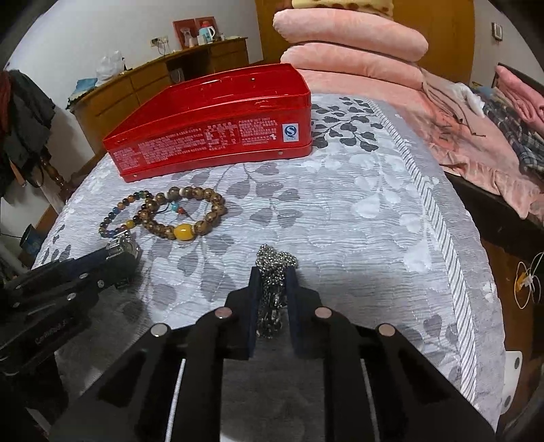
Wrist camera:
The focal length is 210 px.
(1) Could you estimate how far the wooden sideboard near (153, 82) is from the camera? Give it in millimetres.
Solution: 1191 millimetres
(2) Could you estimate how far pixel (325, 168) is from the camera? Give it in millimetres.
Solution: 193 millimetres
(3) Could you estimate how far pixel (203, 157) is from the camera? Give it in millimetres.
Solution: 204 millimetres
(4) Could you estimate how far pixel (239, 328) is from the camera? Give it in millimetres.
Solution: 71 millimetres
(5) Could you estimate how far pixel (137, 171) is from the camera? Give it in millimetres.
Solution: 211 millimetres
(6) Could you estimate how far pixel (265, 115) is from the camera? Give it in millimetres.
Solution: 171 millimetres
